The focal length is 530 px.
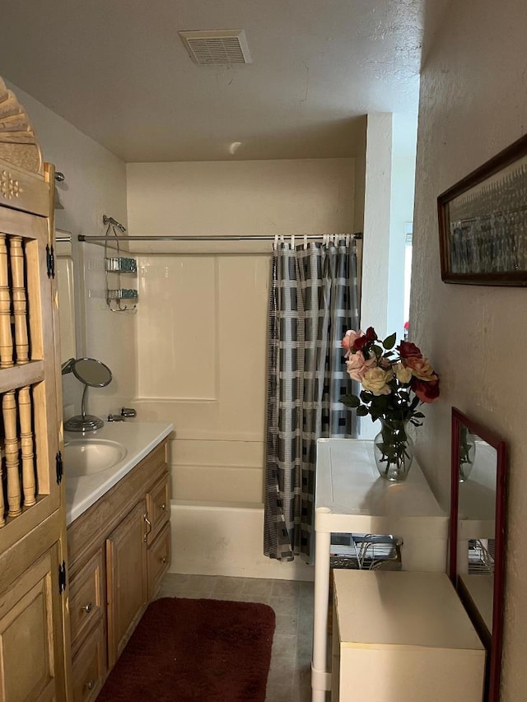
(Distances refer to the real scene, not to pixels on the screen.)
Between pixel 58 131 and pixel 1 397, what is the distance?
63.9 inches

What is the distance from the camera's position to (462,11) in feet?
4.58

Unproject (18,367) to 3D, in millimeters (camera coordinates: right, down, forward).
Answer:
(-566, 38, 1228)

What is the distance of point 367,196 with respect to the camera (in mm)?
2516

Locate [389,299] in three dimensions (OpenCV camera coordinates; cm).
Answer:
(85, -35, 358)

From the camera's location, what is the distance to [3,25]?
5.26ft

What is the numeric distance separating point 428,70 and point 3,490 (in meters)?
1.84

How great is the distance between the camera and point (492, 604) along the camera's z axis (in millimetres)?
1120

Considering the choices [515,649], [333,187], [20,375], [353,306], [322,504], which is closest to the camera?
[515,649]

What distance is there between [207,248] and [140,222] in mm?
475

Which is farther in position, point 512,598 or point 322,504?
point 322,504

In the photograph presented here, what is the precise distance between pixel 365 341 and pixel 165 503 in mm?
1524

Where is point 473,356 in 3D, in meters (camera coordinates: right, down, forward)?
(0.52, 0.01, 1.31)

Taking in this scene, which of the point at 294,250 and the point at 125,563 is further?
the point at 294,250

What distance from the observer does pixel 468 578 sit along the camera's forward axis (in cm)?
135

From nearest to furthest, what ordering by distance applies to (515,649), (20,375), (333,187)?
1. (515,649)
2. (20,375)
3. (333,187)

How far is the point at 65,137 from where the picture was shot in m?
2.47

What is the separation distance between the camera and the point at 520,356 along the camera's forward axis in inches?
39.8

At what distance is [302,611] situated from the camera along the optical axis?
259 centimetres

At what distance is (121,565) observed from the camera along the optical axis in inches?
84.4

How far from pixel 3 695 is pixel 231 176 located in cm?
283

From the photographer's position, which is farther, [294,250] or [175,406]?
[175,406]

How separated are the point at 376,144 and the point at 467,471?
1.68 meters
